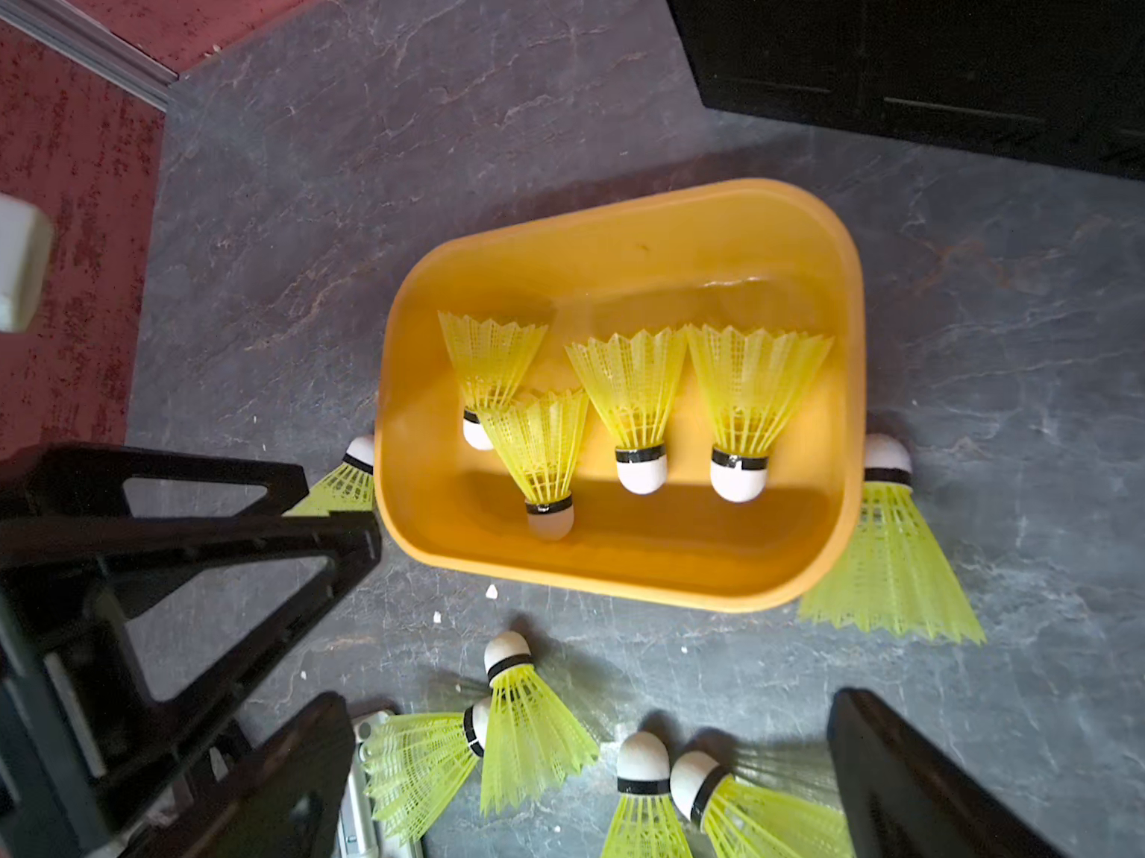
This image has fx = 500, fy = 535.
Quick one: is the orange-yellow plastic storage box located at (739, 253) under 0.07 metres wide?
no
